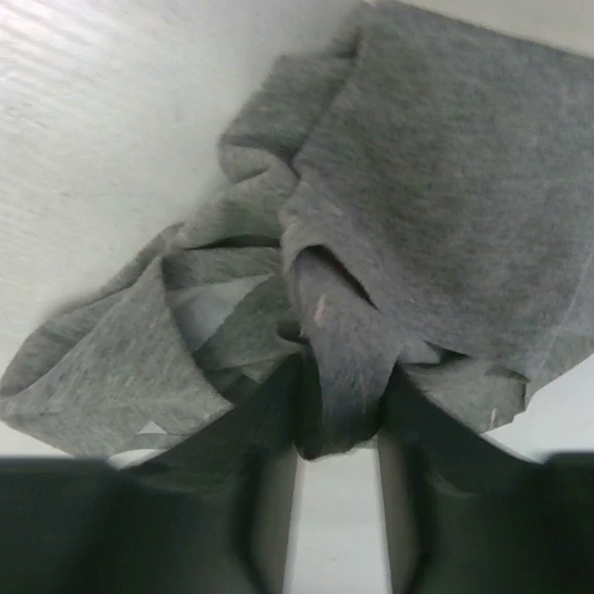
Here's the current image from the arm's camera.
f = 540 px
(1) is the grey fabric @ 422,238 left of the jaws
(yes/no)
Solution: No.
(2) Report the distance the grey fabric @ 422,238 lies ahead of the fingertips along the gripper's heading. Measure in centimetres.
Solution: 1.8cm.
